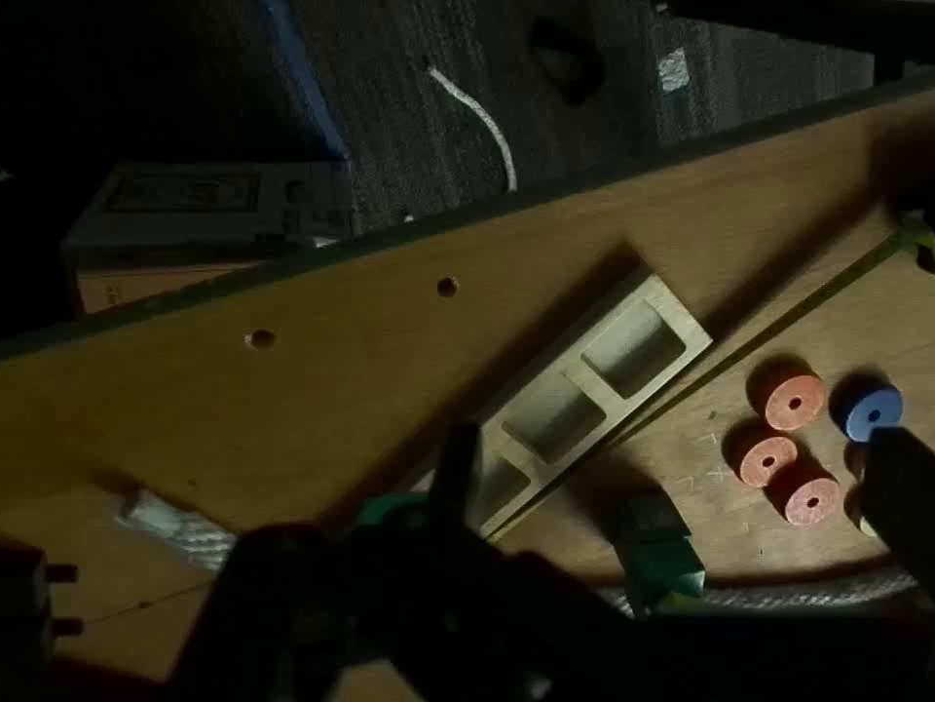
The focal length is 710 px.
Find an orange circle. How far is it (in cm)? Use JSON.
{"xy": [769, 454], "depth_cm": 39.6}
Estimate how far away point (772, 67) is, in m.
1.253
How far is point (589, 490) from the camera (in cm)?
39.0
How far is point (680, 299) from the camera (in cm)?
34.3
